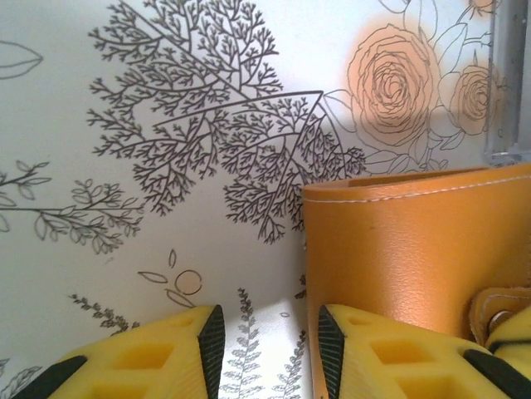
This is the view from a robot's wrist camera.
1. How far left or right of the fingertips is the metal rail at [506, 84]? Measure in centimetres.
Right by 9.2cm.
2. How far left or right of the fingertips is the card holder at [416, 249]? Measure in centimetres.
Right by 4.2cm.
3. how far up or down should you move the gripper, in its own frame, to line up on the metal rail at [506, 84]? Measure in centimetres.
Up by 5.8cm.
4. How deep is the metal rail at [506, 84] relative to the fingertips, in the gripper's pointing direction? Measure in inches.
2.5in.
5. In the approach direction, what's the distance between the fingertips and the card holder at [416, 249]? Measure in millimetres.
11mm.
